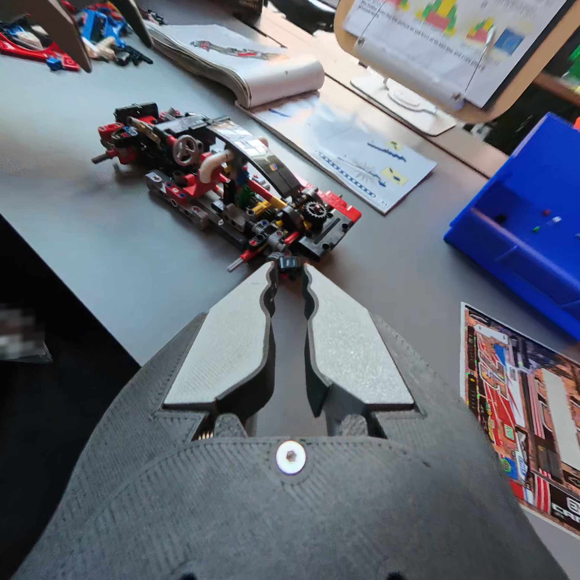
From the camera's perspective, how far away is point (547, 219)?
41.1 cm

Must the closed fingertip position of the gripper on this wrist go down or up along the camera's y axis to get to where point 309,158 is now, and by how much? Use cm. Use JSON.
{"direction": "up", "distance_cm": 16.2}

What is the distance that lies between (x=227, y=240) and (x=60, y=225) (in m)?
0.127

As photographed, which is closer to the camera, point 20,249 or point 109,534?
point 109,534

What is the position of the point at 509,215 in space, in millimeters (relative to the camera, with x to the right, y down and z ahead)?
(346, -118, 385)

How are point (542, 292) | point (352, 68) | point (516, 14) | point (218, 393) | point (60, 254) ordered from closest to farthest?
point (218, 393), point (60, 254), point (542, 292), point (516, 14), point (352, 68)

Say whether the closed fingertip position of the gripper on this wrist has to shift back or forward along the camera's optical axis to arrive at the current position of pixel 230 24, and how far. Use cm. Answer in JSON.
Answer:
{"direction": "forward", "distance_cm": 37.5}

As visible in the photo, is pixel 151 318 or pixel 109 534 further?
pixel 151 318

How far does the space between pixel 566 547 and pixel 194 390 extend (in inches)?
10.63

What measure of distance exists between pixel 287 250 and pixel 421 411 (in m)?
0.152

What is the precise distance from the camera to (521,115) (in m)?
1.238

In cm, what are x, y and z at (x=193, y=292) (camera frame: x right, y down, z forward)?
(-7.5, 0.2, 18.9)

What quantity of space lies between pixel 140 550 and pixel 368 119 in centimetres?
56.5

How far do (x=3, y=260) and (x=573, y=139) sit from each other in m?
0.754

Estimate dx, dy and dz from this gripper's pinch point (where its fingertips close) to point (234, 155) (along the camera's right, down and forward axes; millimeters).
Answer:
(-43, -91, 37)

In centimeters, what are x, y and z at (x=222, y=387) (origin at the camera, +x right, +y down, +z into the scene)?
(-1.9, 2.7, 6.8)

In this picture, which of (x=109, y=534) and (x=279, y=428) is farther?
(x=279, y=428)

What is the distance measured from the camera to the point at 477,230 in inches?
10.46

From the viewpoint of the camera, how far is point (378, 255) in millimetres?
264

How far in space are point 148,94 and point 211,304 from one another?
1.036 ft

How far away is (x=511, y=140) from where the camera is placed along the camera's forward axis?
4.533 ft

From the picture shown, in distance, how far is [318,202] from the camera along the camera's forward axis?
198 mm

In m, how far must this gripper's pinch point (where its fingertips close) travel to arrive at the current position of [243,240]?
0.078

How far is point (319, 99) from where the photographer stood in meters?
0.426

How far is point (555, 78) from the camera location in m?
1.052

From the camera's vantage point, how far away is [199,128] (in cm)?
21.0

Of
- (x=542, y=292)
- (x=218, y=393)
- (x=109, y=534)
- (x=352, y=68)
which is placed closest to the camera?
(x=109, y=534)
